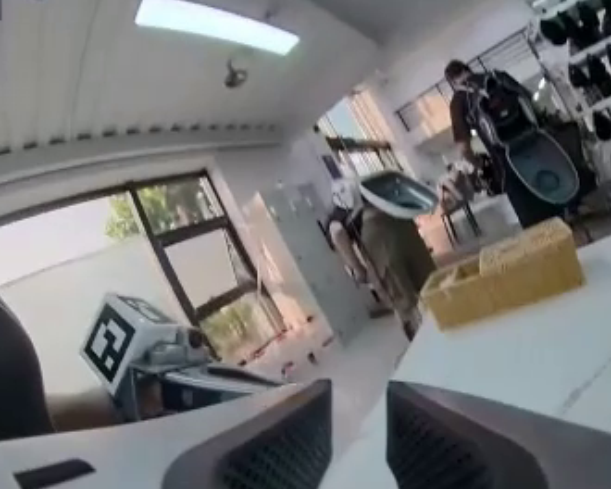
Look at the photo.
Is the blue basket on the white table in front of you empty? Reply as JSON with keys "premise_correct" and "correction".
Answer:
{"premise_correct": false, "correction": "The basket on the white table is yellowish-tan, not blue."}
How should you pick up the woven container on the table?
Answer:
Grip one of its side walls gently and lift it slowly, keeping it level so the woven sides aren't crushed and nothing inside spills.
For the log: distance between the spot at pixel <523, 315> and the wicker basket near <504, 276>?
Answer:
Around 0.08 m.
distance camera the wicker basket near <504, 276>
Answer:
Around 0.42 m.
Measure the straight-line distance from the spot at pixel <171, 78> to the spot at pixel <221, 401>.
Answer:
Around 2.82 m.
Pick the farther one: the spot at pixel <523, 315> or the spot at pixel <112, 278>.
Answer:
The spot at pixel <112, 278>.
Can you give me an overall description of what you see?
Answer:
The view is tilted and shows a bright room with large windows, a ceiling light and a white table in front of your gripper. Two people wearing gear on their backs are standing further back, and dark items hang on a rack at the upper right. On the left there is a device with a black-and-white square marker on it.
